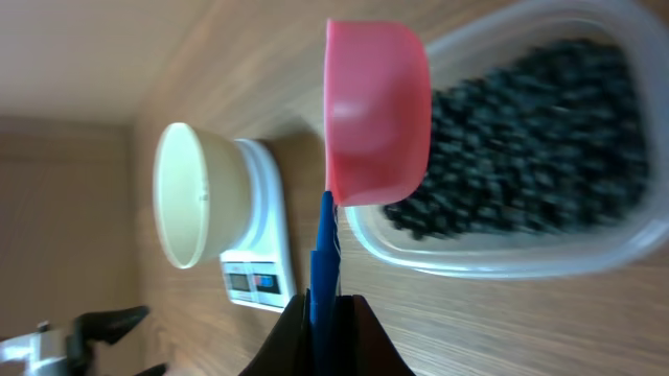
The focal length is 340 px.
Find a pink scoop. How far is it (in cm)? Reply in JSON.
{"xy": [377, 69], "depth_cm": 12.1}
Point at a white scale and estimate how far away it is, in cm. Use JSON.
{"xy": [256, 259], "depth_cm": 42.1}
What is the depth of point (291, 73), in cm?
39.1
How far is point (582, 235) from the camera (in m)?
0.14
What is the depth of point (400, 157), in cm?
12.4
